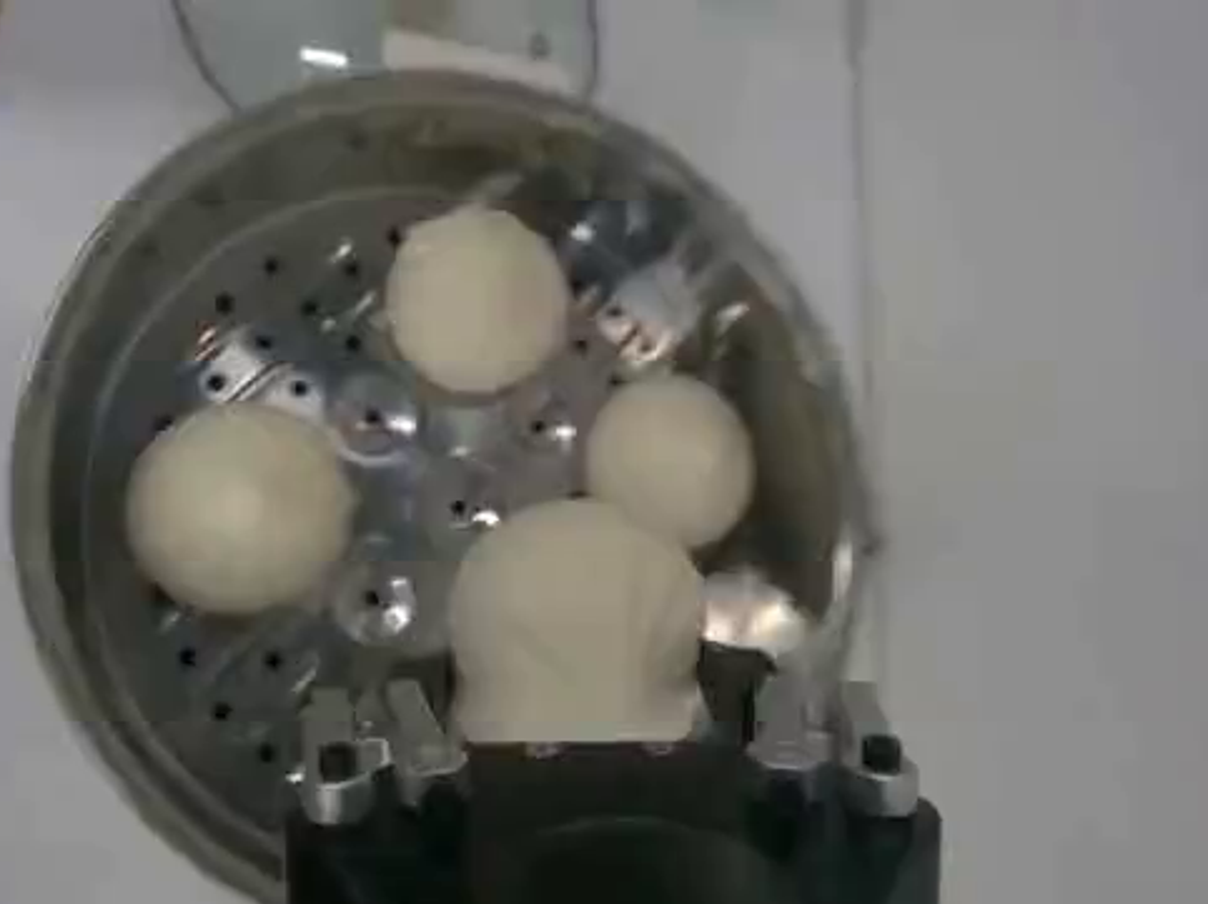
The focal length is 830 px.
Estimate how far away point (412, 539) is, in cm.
33.5
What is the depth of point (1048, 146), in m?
0.543
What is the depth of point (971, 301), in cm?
56.9
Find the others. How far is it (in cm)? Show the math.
Pixel: (236, 507)
Endpoints: (126, 507), (354, 507)
Apparent size = 354 − 126 = 228 px
Physical size ≈ 7.5 cm
Distance = focal length × physical size ÷ apparent size = 830 × 7.5 ÷ 228 = 27.3 cm
